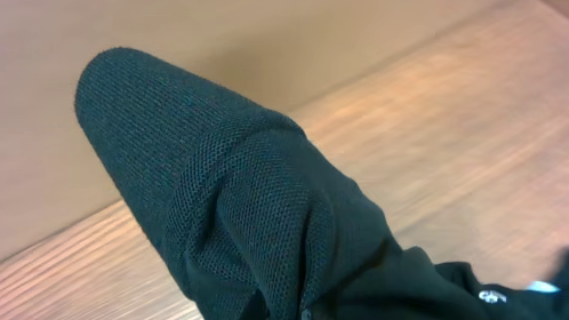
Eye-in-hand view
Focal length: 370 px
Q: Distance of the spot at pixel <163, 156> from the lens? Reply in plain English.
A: Seen from the camera, the spot at pixel <163, 156> lies at a depth of 0.108m.
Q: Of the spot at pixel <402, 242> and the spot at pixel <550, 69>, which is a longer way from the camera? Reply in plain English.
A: Between the spot at pixel <402, 242> and the spot at pixel <550, 69>, the greater distance from the camera belongs to the spot at pixel <550, 69>.
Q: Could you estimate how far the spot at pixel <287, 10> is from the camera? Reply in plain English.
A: In this image, the depth of the spot at pixel <287, 10> is roughly 0.301m.
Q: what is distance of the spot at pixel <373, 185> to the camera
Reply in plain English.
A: By my estimate, the spot at pixel <373, 185> is 0.347m from the camera.
